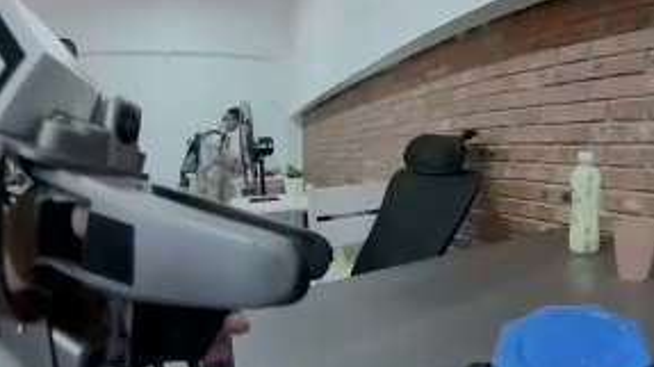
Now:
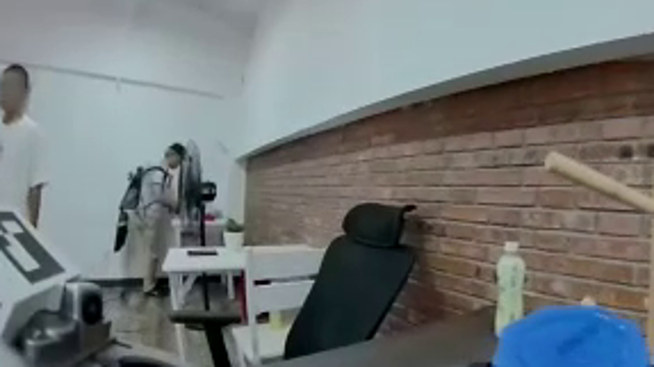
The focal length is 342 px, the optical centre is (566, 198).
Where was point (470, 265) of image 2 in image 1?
[536, 188]
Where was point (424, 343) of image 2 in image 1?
[496, 257]
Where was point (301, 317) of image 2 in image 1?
[364, 254]
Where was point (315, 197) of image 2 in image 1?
[373, 139]
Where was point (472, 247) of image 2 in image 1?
[538, 169]
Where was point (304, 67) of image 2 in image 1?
[351, 12]
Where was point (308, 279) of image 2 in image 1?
[371, 214]
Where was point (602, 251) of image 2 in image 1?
out of view
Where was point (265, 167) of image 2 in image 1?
[320, 119]
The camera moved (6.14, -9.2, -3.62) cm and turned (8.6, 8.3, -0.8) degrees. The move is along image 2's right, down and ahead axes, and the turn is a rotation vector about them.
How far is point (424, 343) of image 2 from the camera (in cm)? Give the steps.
In image 1: (496, 257)
Lens distortion: too large to triangulate
Estimated depth ≈ 68.3 cm
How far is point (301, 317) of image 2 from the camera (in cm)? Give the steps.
In image 1: (364, 254)
Lens distortion: too large to triangulate
Estimated depth ≈ 103.0 cm
